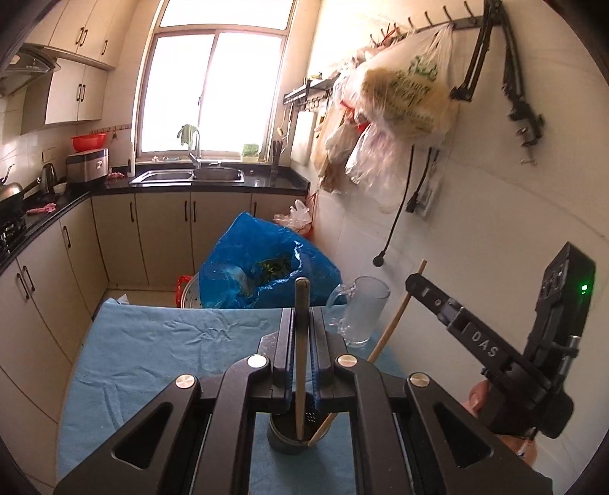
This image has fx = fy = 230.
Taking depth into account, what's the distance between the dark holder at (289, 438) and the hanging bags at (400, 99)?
approximately 23.6 inches
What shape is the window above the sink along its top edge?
Straight, with square corners
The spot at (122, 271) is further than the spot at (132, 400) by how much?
approximately 40.6 inches
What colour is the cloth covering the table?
The cloth is blue.
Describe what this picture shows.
A gripper reaches over a cloth-covered table in a kitchen, with wooden sticks in a dark holder, a clear mug and a plastic bag on or near the table, and cabinets, a sink and a bright window behind.
